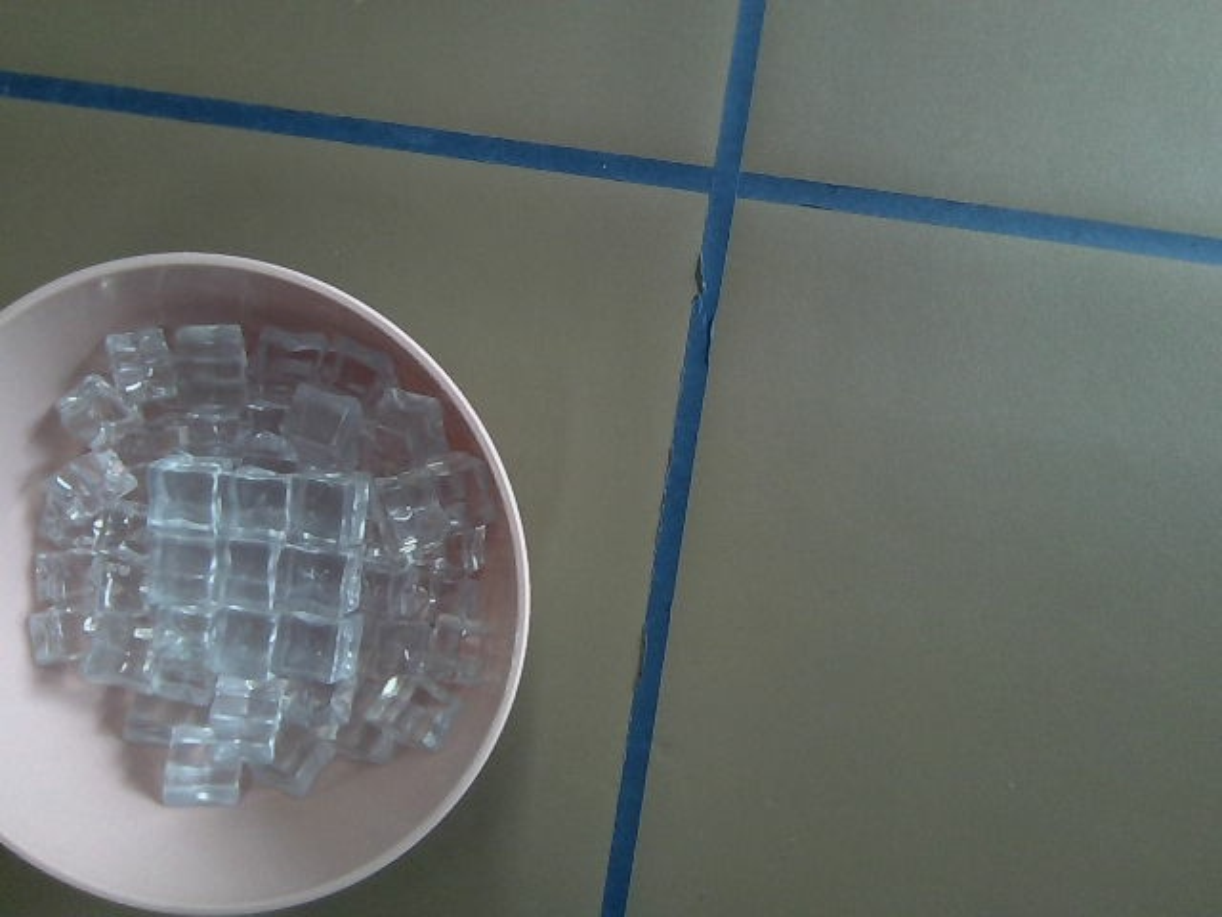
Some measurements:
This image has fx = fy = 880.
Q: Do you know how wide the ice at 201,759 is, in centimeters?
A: 2.5 cm
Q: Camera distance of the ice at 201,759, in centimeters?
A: 31.3 cm
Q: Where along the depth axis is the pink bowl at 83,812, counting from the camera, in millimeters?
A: 296 mm
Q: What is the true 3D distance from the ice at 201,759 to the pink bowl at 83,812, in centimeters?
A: 3.9 cm
